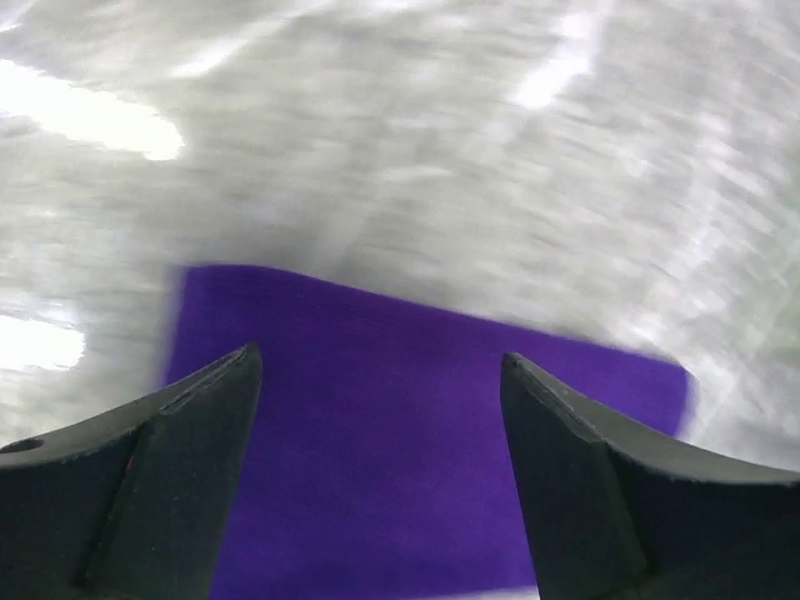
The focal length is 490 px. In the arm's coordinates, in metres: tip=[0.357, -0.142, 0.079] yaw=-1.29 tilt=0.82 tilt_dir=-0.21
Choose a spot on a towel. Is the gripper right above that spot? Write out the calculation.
Towel: at (379, 493)
Going straight down, the gripper lands at: (319, 321)
Error right in the image ≈ 0.028 m
Error up in the image ≈ -0.086 m
Image right, in the arm's axes = (cos(yaw), sin(yaw)) = (cos(-1.29), sin(-1.29)) = (0.277, -0.961)
Image up, in the arm's axes = (-sin(yaw), cos(yaw)) = (0.961, 0.277)
Move = error right × image right + error up × image up = 0.028 × (0.277, -0.961) + (-0.086) × (0.961, 0.277) = (-0.075, -0.051) m
New position = tip + move = (0.357, -0.142) + (-0.075, -0.051) = (0.282, -0.193) m
Distance to move = √((-0.075)² + (-0.051)²) = 0.091 m
Lined up (within 0.02 m)? 0.091 ≥ 0.02, so no
